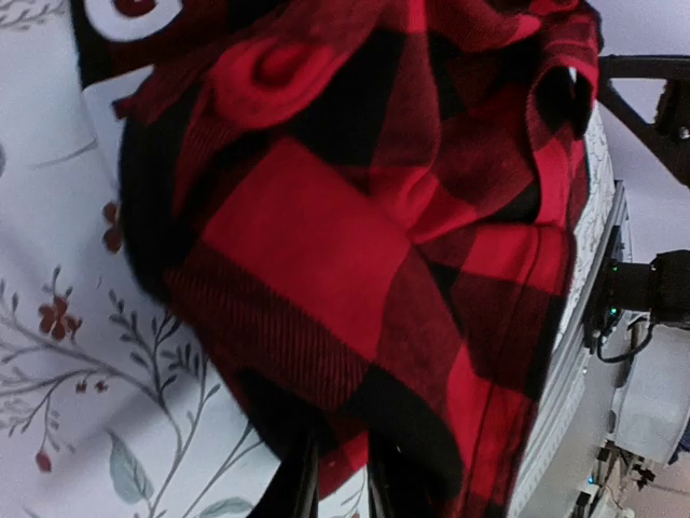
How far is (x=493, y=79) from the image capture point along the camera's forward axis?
13.2cm

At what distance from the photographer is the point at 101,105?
0.271 feet

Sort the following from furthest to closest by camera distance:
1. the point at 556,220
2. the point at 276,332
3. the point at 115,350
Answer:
the point at 556,220, the point at 115,350, the point at 276,332

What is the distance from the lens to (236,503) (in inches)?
4.72

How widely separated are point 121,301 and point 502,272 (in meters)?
0.129

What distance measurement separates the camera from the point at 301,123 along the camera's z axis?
8.9 cm

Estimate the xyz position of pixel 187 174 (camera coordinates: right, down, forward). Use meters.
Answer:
(-0.038, -0.020, 0.083)

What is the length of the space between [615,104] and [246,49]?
17.9 cm

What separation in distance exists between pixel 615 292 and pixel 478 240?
390 mm

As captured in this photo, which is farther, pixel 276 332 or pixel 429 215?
pixel 429 215

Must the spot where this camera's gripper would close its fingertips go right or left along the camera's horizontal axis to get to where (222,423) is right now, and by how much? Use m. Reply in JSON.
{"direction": "left", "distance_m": 0.043}

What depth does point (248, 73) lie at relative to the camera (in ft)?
0.264

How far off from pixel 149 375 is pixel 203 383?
0.019m

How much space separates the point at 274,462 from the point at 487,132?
15.1cm

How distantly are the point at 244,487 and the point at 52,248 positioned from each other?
0.111 m

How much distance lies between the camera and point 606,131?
17.27 inches

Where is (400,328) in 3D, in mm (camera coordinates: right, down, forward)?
(13, 17, 81)

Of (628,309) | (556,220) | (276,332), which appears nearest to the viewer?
(276,332)

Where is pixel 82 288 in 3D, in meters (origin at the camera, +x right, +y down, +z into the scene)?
(-0.076, 0.010, 0.090)

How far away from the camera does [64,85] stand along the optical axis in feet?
0.267

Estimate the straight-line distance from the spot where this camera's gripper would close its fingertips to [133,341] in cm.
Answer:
7.0

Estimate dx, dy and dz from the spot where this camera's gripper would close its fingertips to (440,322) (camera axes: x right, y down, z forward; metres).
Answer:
(0.026, -0.034, 0.001)

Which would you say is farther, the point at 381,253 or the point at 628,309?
the point at 628,309

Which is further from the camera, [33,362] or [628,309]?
[628,309]

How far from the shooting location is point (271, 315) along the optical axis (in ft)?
0.239

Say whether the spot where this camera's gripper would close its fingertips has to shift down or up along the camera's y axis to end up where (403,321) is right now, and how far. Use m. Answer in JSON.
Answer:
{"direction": "up", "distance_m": 0.037}

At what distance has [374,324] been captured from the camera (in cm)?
7.7
